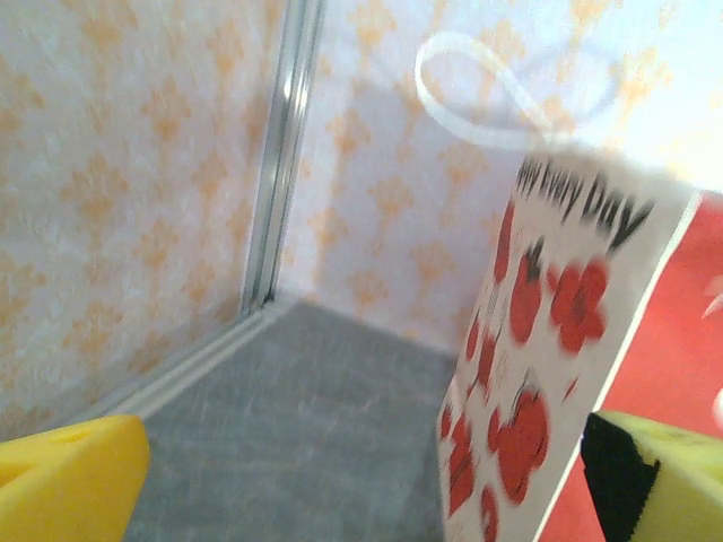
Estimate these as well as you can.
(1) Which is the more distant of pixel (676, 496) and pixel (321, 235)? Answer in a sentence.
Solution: Pixel (321, 235) is deeper.
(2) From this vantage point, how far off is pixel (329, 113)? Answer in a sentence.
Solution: The camera is 55.0 centimeters from pixel (329, 113).
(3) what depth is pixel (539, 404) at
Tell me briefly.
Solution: 19.9 centimeters, roughly.
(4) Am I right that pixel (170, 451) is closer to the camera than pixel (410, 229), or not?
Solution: Yes
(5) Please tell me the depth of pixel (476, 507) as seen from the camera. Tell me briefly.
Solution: About 25.7 centimeters.
